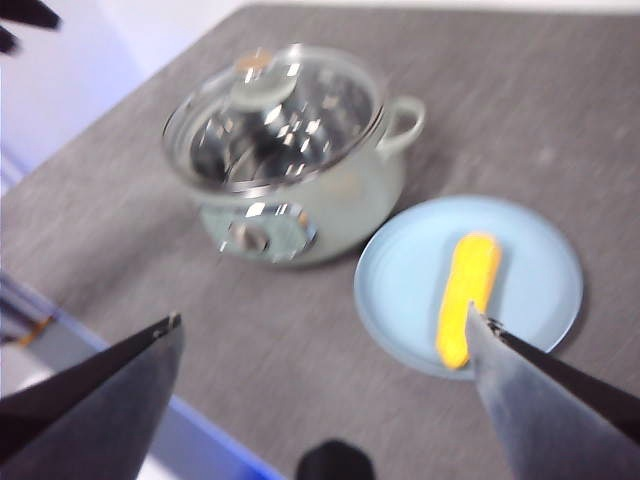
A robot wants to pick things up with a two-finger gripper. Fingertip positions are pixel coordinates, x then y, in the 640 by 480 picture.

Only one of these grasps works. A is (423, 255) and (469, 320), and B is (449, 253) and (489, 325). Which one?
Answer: B

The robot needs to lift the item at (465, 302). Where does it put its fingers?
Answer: [[440, 279], [512, 276]]

